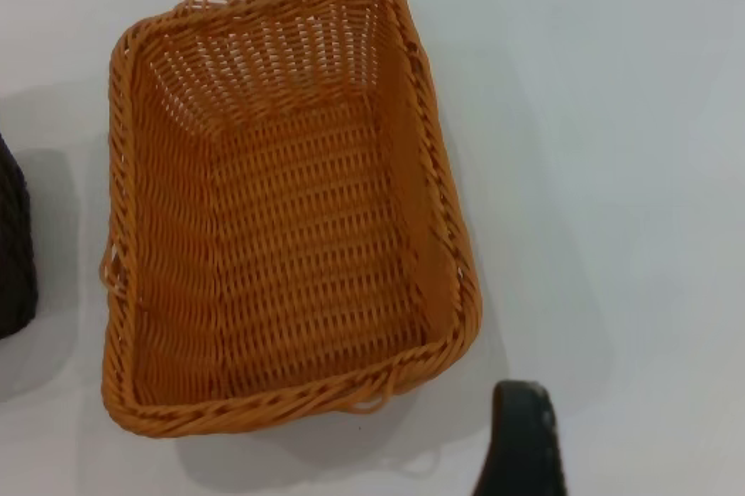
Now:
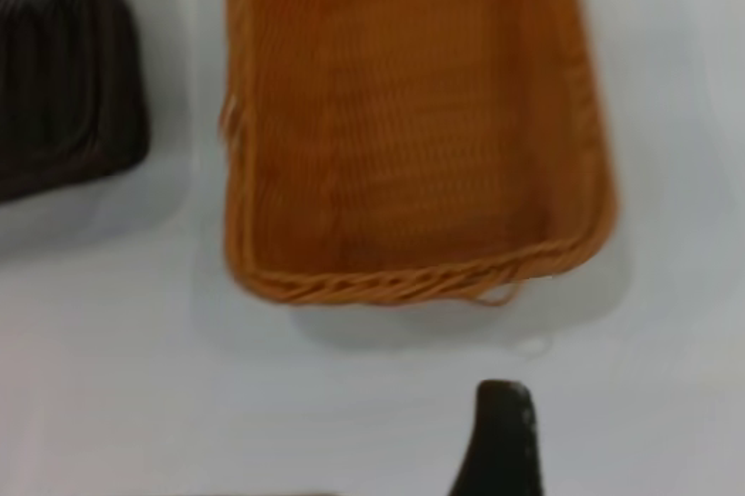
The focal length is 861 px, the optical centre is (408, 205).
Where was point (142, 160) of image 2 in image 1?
[29, 323]
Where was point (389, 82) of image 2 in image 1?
[272, 223]
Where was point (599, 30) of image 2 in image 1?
[464, 162]
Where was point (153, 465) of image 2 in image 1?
out of view
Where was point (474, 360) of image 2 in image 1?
[364, 485]
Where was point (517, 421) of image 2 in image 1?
on the gripper
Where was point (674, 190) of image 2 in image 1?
[543, 300]
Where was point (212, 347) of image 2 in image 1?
out of view
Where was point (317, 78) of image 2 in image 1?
[202, 225]
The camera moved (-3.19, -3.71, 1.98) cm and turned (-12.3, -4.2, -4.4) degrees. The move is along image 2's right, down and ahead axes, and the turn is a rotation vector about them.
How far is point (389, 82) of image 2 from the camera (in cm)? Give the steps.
Match in image 1: (272, 223)
Lens distortion: small
Without the rotation = (272, 223) rotated by (12.3, 4.2, 4.4) degrees = (340, 29)
Shift in y = 29 - 82 = -53 px
Pixels from centre = 29 - 205 = -176 px
Depth = (focal length * move down - pixels from centre * move ahead) / shift = (861 * (-3.71) - (-176) * 1.98) / (-53) = (-3194.31 - (-348.48)) / (-53) = -2845.83 / (-53) = 53.7 cm
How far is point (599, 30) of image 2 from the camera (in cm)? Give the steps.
Match in image 1: (464, 162)
Lens distortion: small
Without the rotation = (464, 162) rotated by (12.3, 4.2, 4.4) degrees = (542, -22)
Shift in x = 542 - 599 = -57 px
Pixels from centre = 542 - 408 = 134 px
Depth = (focal length * move right - pixels from centre * move ahead) / shift = (861 * (-3.19) - 134 * 1.98) / (-57) = (-2746.59 - 265.32) / (-57) = -3011.91 / (-57) = 52.8 cm
